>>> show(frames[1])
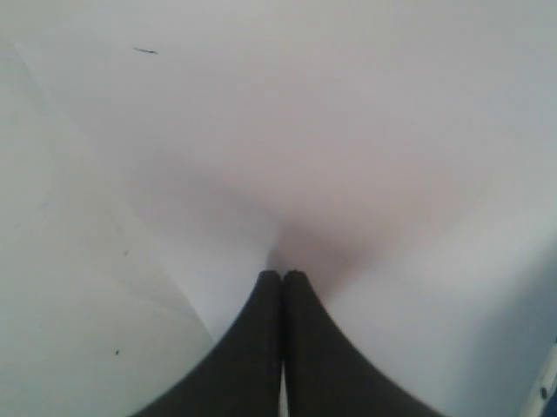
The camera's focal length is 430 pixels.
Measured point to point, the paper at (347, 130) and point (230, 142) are 1.6 in apart.
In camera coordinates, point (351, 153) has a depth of 5.7 in.
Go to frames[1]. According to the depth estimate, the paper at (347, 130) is 5.8 in from the camera.
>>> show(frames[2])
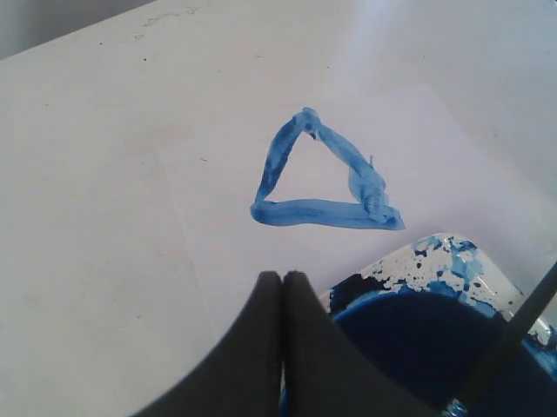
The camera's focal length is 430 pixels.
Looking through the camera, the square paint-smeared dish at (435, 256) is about 12.6 in away.
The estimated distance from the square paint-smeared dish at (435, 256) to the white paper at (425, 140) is 5.4 in.
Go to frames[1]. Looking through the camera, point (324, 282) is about 5.1 in away.
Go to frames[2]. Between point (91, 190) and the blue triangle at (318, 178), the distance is 7.2 in.
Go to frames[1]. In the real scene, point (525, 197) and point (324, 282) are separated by 3.2 in, point to point.
